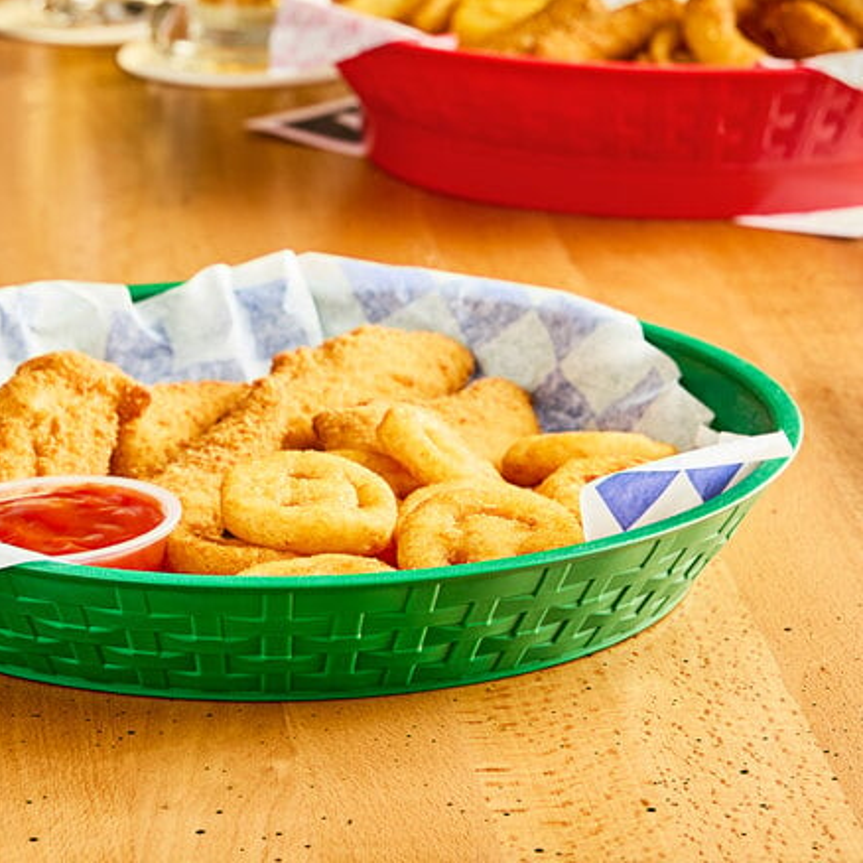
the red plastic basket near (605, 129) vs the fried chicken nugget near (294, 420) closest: The fried chicken nugget.
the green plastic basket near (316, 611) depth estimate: 79.7 cm.
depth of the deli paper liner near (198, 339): 99.9 cm.
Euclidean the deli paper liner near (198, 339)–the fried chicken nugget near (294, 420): 8.4 cm.
